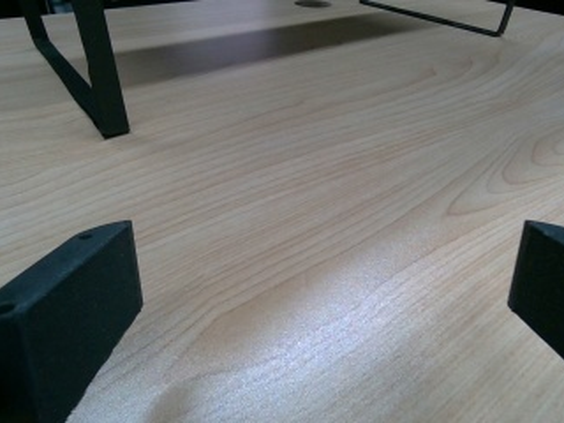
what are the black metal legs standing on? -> they're on a light, wood-look tabletop.
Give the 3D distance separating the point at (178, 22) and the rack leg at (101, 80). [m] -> 0.339 metres.
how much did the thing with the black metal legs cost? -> i can't tell what it cost from a photo.
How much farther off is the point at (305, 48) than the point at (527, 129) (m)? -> 0.156 metres.
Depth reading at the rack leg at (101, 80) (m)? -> 0.254 metres.
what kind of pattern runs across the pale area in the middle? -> wavy wood grain lines
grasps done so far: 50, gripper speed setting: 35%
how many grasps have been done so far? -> 50 grasps
